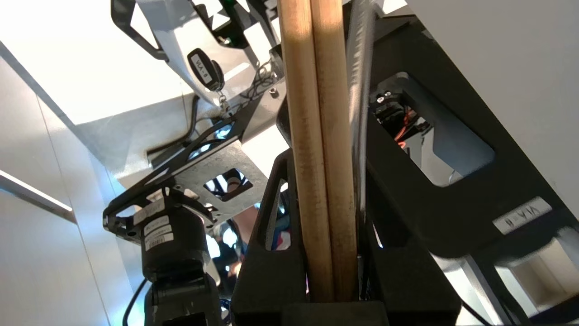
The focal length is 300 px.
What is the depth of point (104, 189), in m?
0.94
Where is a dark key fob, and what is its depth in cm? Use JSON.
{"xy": [205, 69], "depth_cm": 38.7}
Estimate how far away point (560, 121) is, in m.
0.13
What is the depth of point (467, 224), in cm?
22.8
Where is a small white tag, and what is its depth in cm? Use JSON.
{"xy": [521, 212], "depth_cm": 21.9}
